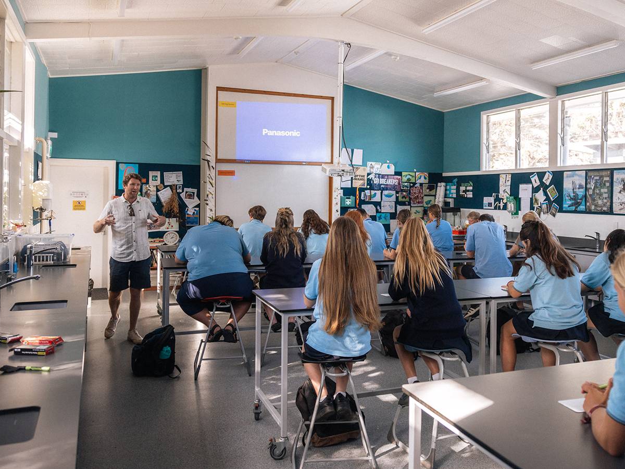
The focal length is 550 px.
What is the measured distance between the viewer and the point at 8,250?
4.24 meters

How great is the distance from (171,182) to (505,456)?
7.84 metres

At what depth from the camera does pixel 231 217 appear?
8526 millimetres

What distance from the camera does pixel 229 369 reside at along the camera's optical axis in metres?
4.56

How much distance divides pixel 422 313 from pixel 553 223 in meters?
5.41

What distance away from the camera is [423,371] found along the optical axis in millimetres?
4460

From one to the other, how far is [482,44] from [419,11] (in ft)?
3.43

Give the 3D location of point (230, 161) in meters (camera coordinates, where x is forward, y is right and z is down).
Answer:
(8.53, -1.23, -1.11)

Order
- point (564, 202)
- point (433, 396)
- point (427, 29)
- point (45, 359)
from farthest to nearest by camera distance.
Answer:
point (564, 202) → point (427, 29) → point (45, 359) → point (433, 396)

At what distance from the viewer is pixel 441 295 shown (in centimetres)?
317

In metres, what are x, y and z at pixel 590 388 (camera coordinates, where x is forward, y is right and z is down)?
(1.54, 0.80, 0.44)

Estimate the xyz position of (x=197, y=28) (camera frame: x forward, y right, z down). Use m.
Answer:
(6.19, -1.26, -2.26)

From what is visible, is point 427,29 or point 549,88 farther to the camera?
point 549,88

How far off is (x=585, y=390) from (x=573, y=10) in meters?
4.88

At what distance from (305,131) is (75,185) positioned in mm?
3483

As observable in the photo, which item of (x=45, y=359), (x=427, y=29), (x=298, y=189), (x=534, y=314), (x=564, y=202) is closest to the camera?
(x=45, y=359)

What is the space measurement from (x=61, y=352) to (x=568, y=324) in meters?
2.78

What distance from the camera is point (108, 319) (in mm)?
6362

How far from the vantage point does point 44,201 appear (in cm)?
559

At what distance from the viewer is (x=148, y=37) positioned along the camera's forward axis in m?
6.08

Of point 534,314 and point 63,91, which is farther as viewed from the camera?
point 63,91

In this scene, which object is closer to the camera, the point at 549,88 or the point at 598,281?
the point at 598,281

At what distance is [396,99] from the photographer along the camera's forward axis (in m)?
9.79
